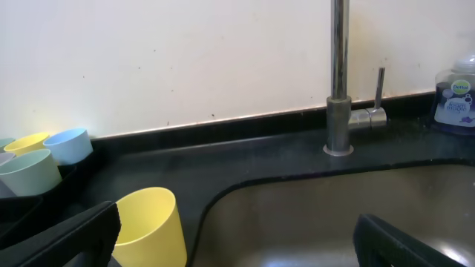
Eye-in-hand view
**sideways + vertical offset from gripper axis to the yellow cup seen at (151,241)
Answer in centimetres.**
left: 7.6, down: 10.4

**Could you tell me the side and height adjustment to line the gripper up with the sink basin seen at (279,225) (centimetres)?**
right: 6.6, down: 24.2

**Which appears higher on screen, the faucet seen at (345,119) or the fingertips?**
the faucet seen at (345,119)

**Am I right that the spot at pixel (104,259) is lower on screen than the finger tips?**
yes

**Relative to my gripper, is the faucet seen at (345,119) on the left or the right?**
right

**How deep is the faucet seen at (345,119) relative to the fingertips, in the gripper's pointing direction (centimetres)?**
27.0

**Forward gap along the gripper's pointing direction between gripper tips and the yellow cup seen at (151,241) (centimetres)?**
7.1

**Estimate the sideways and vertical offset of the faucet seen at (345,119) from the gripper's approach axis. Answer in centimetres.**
right: 16.0, down: 7.7

